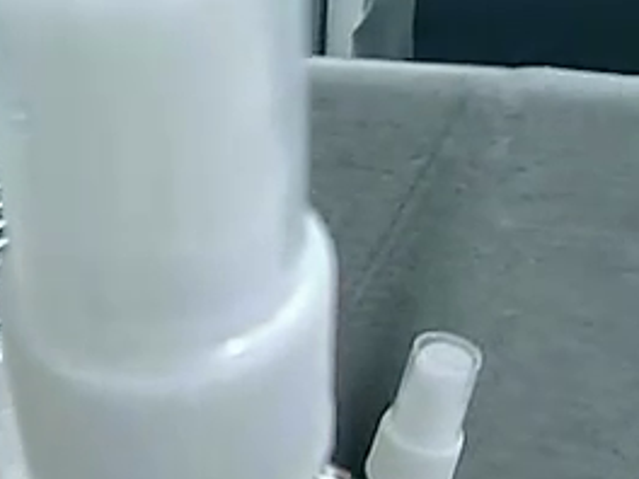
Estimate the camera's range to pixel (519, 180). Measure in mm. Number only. 502
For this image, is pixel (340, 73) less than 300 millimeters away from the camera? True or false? false
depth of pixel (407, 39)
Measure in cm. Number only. 82.8
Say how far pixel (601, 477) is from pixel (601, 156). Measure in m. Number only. 0.146
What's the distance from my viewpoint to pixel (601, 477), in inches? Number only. 19.9
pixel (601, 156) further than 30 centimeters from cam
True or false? true
